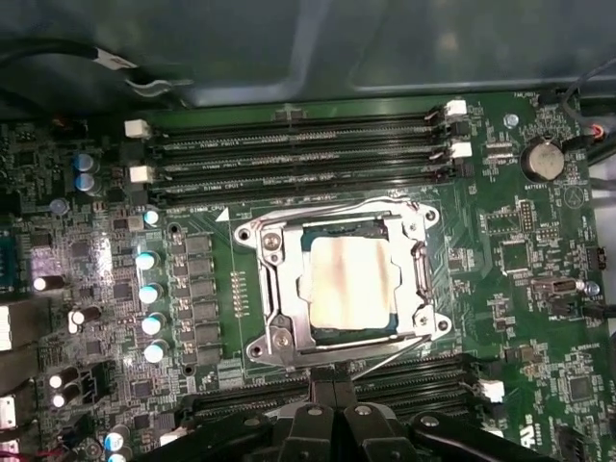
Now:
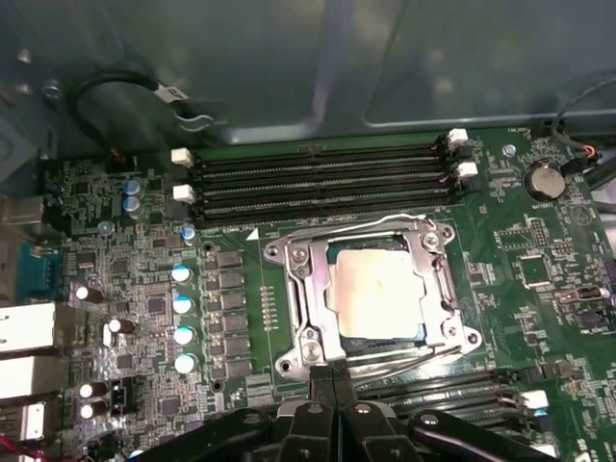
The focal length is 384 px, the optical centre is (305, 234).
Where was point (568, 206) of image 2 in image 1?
[562, 187]
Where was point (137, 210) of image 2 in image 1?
[92, 188]
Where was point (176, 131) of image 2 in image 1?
[130, 93]
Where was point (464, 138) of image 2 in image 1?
[462, 112]
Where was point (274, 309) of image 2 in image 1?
[245, 295]
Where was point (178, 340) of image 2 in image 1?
[146, 331]
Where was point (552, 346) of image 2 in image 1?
[519, 332]
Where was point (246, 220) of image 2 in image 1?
[216, 200]
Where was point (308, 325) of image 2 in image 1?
[279, 314]
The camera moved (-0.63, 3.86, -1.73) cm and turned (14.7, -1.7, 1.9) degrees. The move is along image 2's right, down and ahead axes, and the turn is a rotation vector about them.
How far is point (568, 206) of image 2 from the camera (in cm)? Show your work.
Same point in image 1: (562, 187)
Lens distortion: small
With the camera's turn undone = (562, 187) rotated by (-14.7, 1.7, -1.9) degrees = (578, 277)
Shift in y = 277 − 206 = 71 px
Pixels from centre = 277 − 234 = 43 px
Depth = (focal length × move down − pixels from centre × move ahead) ÷ shift = (384 × 3.86 − 43 × (-1.73)) ÷ 71 = (1482.24 − (-74.39)) ÷ 71 = 1556.63 ÷ 71 = 21.9 cm
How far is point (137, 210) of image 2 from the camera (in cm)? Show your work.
Same point in image 1: (92, 188)
Lens distortion: small
With the camera's turn undone = (92, 188) rotated by (-14.7, 1.7, -1.9) degrees = (106, 294)
Shift in y = 294 − 210 = 84 px
Pixels from centre = 294 − 234 = 60 px
Depth = (focal length × move down − pixels from centre × move ahead) ÷ shift = (384 × 3.86 − 60 × (-1.73)) ÷ 84 = (1482.24 − (-103.8)) ÷ 84 = 1586.04 ÷ 84 = 18.9 cm
